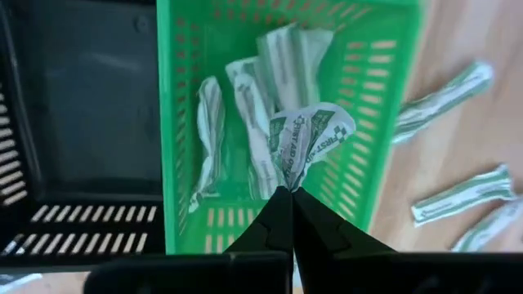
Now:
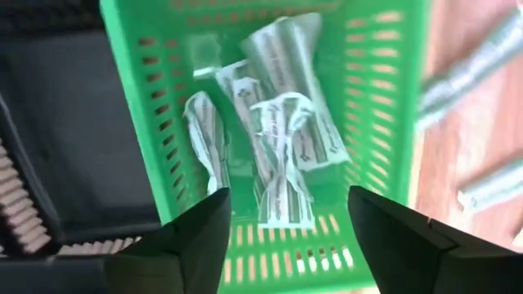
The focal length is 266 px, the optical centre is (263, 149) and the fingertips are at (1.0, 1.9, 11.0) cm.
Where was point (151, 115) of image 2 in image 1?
[174, 87]
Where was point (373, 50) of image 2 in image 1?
[367, 69]
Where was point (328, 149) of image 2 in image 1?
[316, 146]
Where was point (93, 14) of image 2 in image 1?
out of view
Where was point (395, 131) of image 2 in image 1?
[376, 139]
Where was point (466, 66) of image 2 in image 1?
[434, 99]
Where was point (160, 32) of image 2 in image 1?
[191, 16]
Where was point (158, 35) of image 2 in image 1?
[189, 18]
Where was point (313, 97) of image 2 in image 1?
[310, 101]
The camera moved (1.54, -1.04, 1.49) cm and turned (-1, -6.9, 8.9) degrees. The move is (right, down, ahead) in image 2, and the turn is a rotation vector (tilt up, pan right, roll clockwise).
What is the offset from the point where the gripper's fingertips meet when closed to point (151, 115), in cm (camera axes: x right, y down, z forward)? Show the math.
Same point in image 1: (174, 87)
Lens distortion: small
With the camera's turn undone = (174, 87) rotated by (1, 6.9, -8.9) degrees = (200, 96)
Shift in x = 200 − 151 = 49 px
Pixels from centre = 200 − 263 = -63 px
Depth = (focal length × move right − pixels from centre × move ahead) / shift = (266 × 1.54 − (-63) × 1.49) / 49 = (409.64 − (-93.87)) / 49 = 503.51 / 49 = 10.3 cm
Right of the camera = (x − centre x) × depth / focal length = (151 − 263) × 10.3 / 266 = -4.3 cm
Down from the camera = (y − centre y) × depth / focal length = (115 − 149) × 10.3 / 266 = -1.3 cm
Offset = (right, down, depth) − fingertips = (-4.3, -1.3, 10.3) − (1.0, 1.9, 11.0) = (-5.3, -3.2, -0.7) cm
Between the fingers? no
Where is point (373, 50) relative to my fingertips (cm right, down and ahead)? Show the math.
Same point in image 1: (367, 69)
Lens distortion: small
With the camera's turn undone = (367, 69) rotated by (1, 6.9, -8.9) degrees = (391, 41)
Shift in x = 391 − 373 = 18 px
Pixels from centre = 391 − 263 = 128 px
Depth = (focal length × move right − pixels from centre × move ahead) / shift = (266 × 1.54 − 128 × 1.49) / 18 = (409.64 − 190.72) / 18 = 218.92 / 18 = 12.2 cm
Right of the camera = (x − centre x) × depth / focal length = (373 − 263) × 12.2 / 266 = 5.0 cm
Down from the camera = (y − centre y) × depth / focal length = (50 − 149) × 12.2 / 266 = -4.5 cm
Offset = (right, down, depth) − fingertips = (5.0, -4.5, 12.2) − (1.0, 1.9, 11.0) = (4.0, -6.4, 1.2) cm
Between the fingers? no
